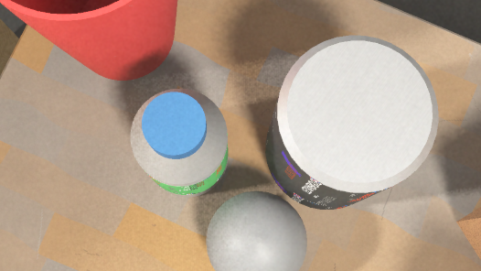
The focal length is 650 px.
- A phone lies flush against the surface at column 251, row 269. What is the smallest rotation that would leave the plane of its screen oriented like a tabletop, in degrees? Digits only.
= 35
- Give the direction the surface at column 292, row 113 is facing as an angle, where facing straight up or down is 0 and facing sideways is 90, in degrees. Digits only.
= 1
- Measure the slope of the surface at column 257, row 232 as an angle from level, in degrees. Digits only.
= 9
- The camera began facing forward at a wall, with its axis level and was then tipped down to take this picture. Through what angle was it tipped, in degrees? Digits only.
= 79
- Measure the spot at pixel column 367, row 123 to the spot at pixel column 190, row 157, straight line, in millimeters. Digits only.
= 85
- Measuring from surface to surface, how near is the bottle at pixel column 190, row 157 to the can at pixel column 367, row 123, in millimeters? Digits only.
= 23
